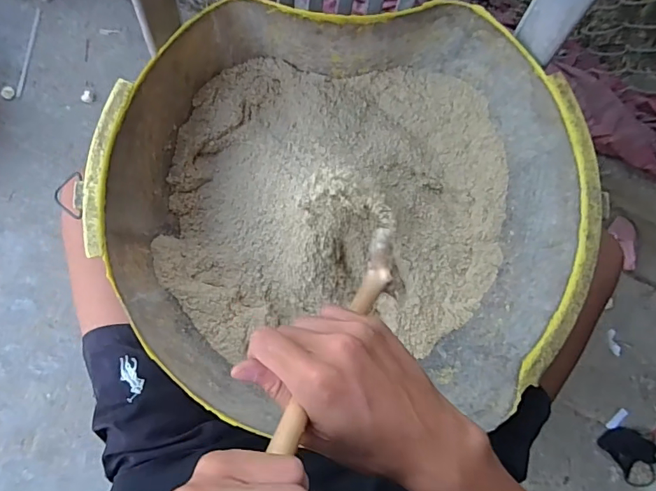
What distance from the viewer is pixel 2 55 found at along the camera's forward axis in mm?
966

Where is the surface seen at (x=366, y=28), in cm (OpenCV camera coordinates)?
(3.6, -20.6, 42.7)

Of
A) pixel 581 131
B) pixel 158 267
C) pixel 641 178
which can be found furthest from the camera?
pixel 641 178

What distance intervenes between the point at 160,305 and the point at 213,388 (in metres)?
0.098

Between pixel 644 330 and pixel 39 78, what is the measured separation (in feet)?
4.912

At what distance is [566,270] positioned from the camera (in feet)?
1.366

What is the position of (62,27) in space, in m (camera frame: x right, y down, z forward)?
(-0.605, -0.496, 0.980)

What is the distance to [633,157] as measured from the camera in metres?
0.860

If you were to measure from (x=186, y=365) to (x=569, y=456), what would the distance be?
984 millimetres

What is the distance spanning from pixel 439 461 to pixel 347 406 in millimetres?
64

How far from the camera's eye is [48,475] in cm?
94.5

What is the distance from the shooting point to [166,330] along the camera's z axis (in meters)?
0.422

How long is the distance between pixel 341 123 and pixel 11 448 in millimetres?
989

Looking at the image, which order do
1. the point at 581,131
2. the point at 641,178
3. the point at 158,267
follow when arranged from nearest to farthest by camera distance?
1. the point at 581,131
2. the point at 158,267
3. the point at 641,178

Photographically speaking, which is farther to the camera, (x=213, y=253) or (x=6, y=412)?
(x=6, y=412)

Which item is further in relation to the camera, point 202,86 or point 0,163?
point 0,163

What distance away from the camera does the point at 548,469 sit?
103.0 cm

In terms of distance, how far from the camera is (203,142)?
1.622ft

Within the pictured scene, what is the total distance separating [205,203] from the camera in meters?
0.513

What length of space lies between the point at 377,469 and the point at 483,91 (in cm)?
39.8

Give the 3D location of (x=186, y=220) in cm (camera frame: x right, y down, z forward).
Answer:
(-16.6, -3.0, 51.0)

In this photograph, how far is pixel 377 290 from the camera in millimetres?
343

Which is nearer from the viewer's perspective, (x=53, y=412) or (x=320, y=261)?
(x=320, y=261)
